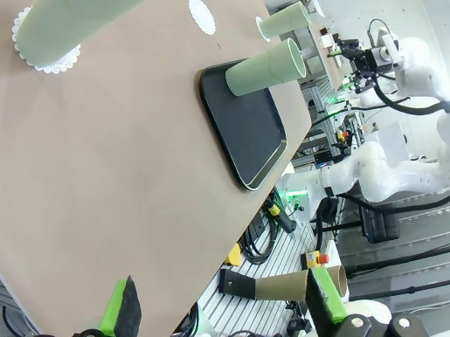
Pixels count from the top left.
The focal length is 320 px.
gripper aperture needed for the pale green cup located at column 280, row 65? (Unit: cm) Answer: 6.5 centimetres
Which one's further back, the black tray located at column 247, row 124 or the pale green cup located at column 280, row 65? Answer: the black tray
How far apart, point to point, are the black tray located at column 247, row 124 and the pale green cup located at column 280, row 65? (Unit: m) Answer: 0.170 metres
